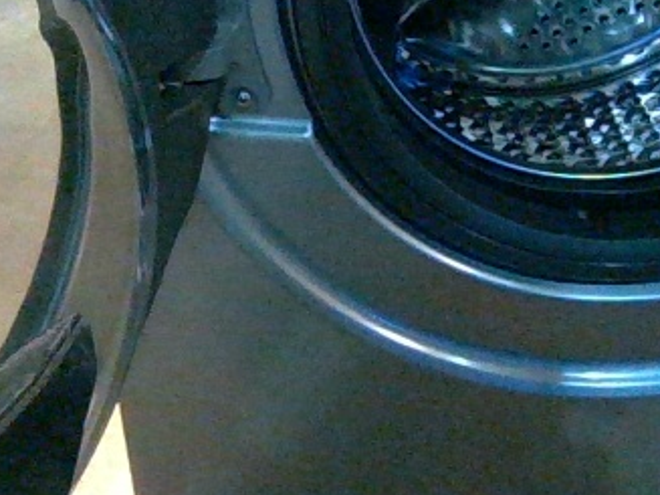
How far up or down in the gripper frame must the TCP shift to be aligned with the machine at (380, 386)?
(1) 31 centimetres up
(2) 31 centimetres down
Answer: (2) 31 centimetres down
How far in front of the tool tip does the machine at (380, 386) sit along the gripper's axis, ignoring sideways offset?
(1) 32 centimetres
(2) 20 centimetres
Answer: (1) 32 centimetres
